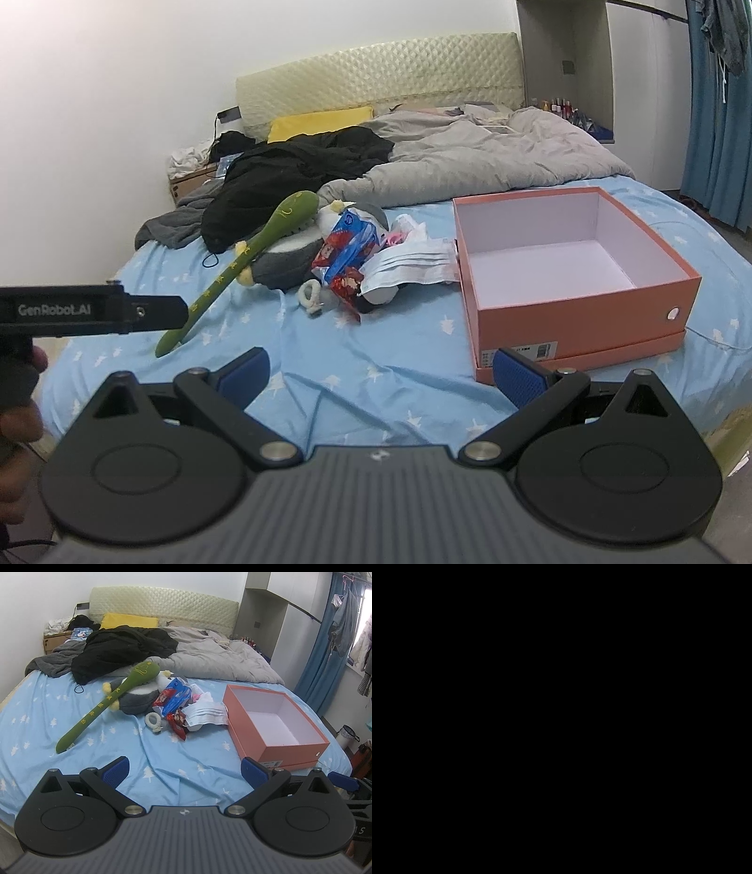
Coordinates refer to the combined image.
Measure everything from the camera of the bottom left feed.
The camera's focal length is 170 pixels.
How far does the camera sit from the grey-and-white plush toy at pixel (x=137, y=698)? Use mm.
About 550 mm.
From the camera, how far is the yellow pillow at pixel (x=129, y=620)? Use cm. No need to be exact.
It's about 161 cm away.
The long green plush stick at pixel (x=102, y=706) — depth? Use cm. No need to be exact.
Roughly 48 cm from the viewpoint.
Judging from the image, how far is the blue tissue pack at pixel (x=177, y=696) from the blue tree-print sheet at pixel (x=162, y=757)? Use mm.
approx 231 mm
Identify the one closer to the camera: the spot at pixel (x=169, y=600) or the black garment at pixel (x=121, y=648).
The black garment at pixel (x=121, y=648) is nearer.
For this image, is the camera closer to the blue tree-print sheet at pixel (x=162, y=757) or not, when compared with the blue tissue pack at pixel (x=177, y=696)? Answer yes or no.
yes
